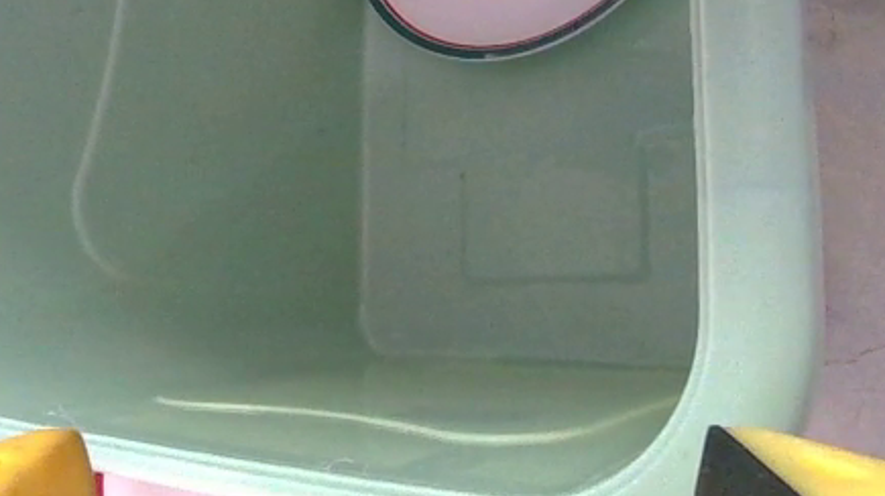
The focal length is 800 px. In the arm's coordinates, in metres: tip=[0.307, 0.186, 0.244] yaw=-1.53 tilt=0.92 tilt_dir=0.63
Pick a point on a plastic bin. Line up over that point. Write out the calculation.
Plastic bin: at (251, 86)
Going straight down, the gripper lands at: (591, 440)
Gap right in the picture ≈ -0.186 m
Gap up in the picture ≈ 0.138 m
Picture right, in the arm's axes = (cos(yaw), sin(yaw)) = (cos(-1.53), sin(-1.53)) = (0.041, -0.999)
Picture up, in the arm's axes = (-sin(yaw), cos(yaw)) = (0.999, 0.041)
Move = gap right * picture right + gap up * picture up = -0.186 * (0.041, -0.999) + 0.138 * (0.999, 0.041) = (0.130, 0.191) m
Goal = tip + move = (0.307, 0.186) + (0.130, 0.191) = (0.437, 0.377) m
Distance to move = sqrt(0.130^2 + 0.191^2) = 0.231 m
Lined up before moving (within 0.02 m)? 0.231 >= 0.02, so no
